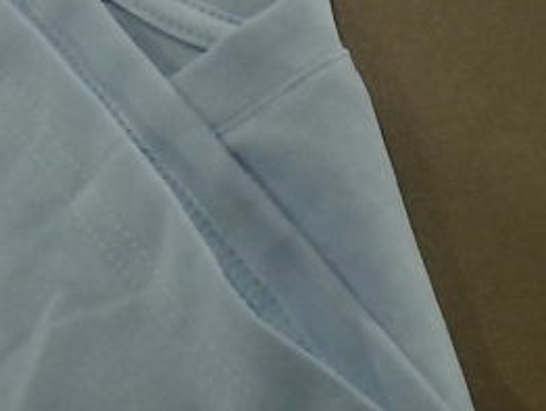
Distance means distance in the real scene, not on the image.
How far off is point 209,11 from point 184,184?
4.1 cm

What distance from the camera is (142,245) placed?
20.4 centimetres

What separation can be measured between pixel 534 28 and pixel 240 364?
92 mm

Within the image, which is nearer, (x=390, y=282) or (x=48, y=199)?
(x=390, y=282)

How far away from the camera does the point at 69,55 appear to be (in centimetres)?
22.3

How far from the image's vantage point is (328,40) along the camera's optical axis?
0.208 m

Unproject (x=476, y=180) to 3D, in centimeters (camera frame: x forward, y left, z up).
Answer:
(19.2, -4.1, 0.5)

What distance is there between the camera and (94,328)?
0.659 ft

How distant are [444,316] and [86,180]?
0.273 feet

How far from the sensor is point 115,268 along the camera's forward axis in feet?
0.669

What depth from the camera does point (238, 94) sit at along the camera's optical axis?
0.209 m

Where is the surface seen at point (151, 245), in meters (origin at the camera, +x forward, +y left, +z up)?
(0.204, 0.025, -0.008)

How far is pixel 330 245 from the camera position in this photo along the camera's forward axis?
193mm

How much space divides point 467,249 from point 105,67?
0.091 metres

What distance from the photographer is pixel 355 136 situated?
199 millimetres

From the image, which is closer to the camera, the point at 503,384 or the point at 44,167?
the point at 503,384

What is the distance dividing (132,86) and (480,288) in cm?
8.9

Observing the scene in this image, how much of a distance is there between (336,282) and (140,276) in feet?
0.137

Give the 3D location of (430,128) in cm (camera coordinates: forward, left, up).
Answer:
(19.8, -3.2, 1.6)

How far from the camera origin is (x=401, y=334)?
7.23 inches
